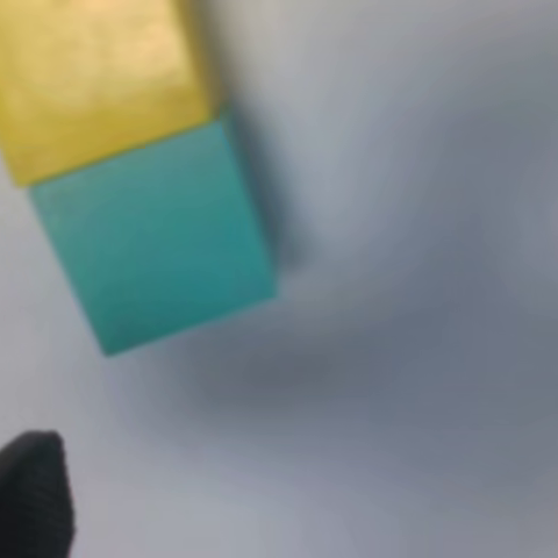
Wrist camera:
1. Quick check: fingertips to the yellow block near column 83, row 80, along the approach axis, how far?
3.3 cm
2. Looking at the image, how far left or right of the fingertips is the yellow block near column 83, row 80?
4.2 cm to the left
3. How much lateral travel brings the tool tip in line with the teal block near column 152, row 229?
3.2 cm to the left
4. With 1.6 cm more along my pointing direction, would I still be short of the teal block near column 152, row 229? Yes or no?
Yes
